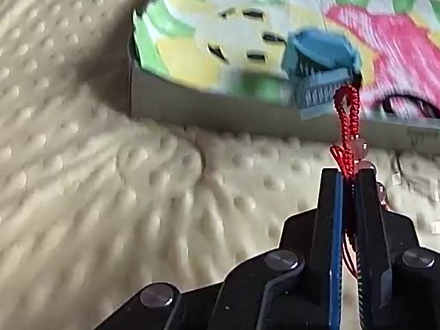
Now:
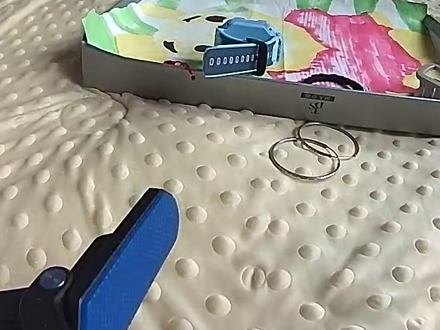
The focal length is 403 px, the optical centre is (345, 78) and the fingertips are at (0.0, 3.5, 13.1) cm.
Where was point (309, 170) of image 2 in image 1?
[427, 217]
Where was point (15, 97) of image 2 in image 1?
[43, 141]
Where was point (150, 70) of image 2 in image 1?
[230, 104]
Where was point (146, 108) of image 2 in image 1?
[230, 150]
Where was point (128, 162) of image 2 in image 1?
[251, 243]
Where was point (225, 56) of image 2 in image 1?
[320, 88]
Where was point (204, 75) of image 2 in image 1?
[301, 115]
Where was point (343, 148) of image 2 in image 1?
out of view
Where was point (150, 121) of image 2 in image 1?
[247, 173]
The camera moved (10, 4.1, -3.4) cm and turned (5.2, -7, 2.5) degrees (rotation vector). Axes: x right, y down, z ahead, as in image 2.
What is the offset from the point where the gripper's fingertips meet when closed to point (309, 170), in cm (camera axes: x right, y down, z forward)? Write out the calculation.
In image 1: (427, 217)
Lens distortion: noticeable, but triangulation still works here
With the camera's turn undone = (427, 217) rotated by (-5.2, 7, -2.5) degrees = (491, 260)
Shift in x = 491 − 309 = 182 px
Pixels from centre = 491 − 345 = 146 px
Depth = (focal length × move right − pixels from centre × move ahead) ÷ shift = (403 × 10 − 146 × (-3.4)) ÷ 182 = (4030 − (-496.4)) ÷ 182 = 4526.4 ÷ 182 = 24.9 cm
Right of the camera = (x − centre x) × depth ÷ focal length = (309 − 345) × 24.9 ÷ 403 = -2.2 cm
Down from the camera = (y − centre y) × depth ÷ focal length = (170 − 78) × 24.9 ÷ 403 = 5.7 cm
From the fingertips = (right, down, depth) − fingertips = (-2.2, 5.7, 24.9) − (0.0, 3.5, 13.1) = (-2.2, 2.2, 11.8) cm
Would the fingertips close on that exact spot? no
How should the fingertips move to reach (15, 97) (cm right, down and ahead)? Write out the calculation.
In image 1: (43, 141)
Lens distortion: too large to triangulate
Depth by eye ≈ 21.5 cm
Right of the camera ≈ -23.6 cm
Down from the camera ≈ 1.4 cm
From the fingertips = (right, down, depth) − fingertips = (-23.6, 1.4, 21.5) − (0.0, 3.5, 13.1) = (-23.6, -2.1, 8.4) cm
Would the fingertips close on that exact spot? no
